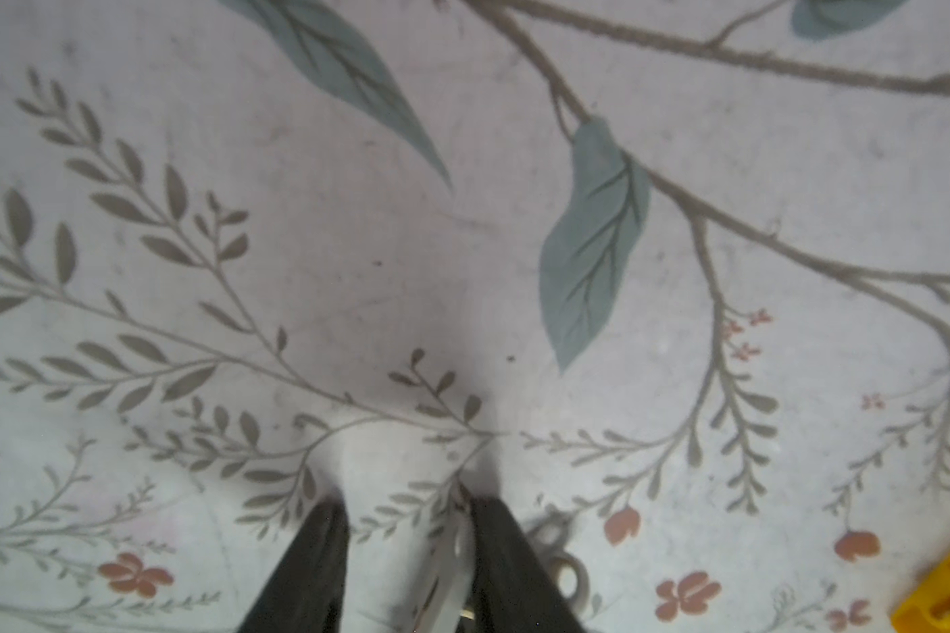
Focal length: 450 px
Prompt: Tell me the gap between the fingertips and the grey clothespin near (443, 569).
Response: The grey clothespin near (443, 569) is 10 mm away.

